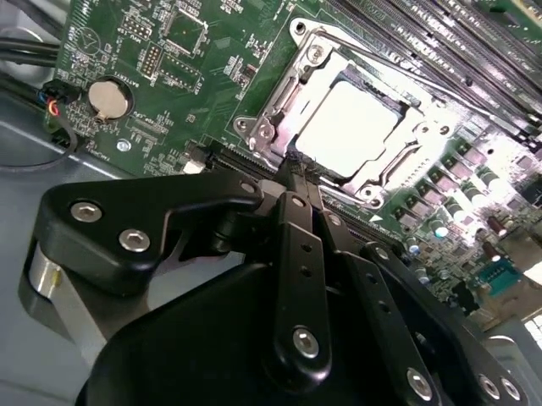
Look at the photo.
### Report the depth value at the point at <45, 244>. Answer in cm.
Approx. 6.9 cm.

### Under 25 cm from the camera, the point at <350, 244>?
Yes.

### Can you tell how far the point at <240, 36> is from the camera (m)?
Approx. 0.159 m.

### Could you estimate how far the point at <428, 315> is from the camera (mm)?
Approx. 96 mm.

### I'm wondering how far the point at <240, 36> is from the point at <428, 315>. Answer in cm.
Approx. 14.1 cm.

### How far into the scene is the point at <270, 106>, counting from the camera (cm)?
Approx. 17.2 cm.

